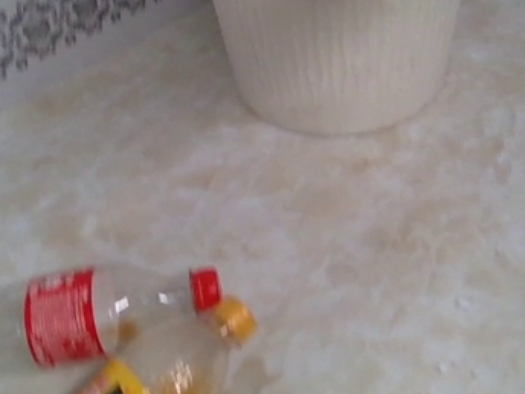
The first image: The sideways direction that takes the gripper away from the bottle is right.
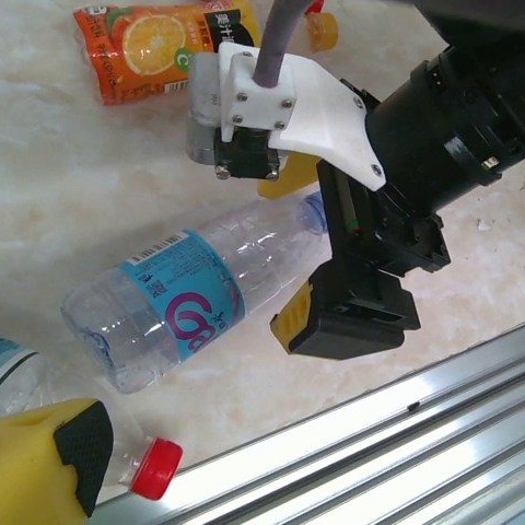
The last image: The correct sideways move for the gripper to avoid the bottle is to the right.
